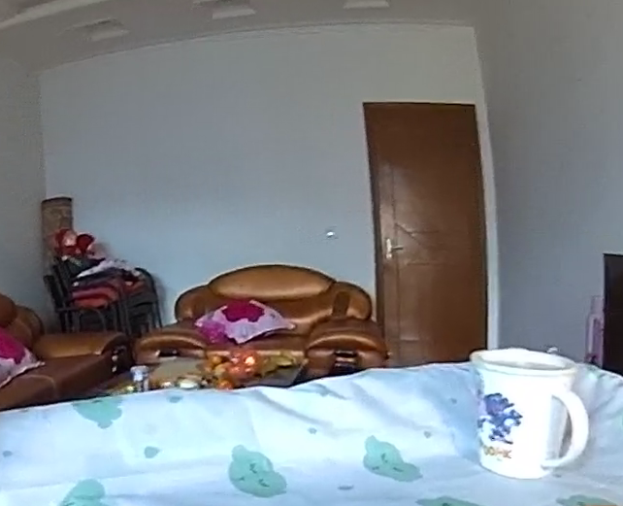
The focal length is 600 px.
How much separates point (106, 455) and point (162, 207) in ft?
14.129

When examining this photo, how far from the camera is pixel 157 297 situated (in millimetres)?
4521

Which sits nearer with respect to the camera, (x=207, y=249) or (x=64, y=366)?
(x=64, y=366)

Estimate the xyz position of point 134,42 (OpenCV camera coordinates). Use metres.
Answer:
(-1.314, -1.809, 4.568)

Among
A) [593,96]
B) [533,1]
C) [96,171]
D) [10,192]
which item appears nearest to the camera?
[593,96]

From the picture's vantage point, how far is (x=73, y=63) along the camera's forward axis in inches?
184.43

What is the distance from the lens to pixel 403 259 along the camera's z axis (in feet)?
14.867

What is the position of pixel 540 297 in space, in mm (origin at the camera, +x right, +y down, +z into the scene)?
(1510, 198, 3726)

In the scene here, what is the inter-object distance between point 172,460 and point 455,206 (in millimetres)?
4316

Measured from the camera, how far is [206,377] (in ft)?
7.162

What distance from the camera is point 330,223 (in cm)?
454.8

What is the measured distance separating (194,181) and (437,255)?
1.930 metres

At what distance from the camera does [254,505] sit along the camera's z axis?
40.4 centimetres

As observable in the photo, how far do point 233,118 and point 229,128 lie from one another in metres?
0.094

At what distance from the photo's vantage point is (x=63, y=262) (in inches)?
164.08

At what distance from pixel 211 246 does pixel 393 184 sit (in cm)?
148.7

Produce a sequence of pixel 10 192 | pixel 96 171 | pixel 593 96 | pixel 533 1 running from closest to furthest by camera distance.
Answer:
pixel 593 96 → pixel 533 1 → pixel 10 192 → pixel 96 171

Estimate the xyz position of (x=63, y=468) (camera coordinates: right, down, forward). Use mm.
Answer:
(-192, 164, 410)

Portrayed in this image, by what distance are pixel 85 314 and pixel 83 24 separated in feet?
7.275

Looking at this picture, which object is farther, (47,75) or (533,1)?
(47,75)

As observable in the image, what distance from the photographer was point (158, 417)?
47.4 centimetres

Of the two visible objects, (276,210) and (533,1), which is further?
(276,210)

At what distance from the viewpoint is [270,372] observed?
2338mm
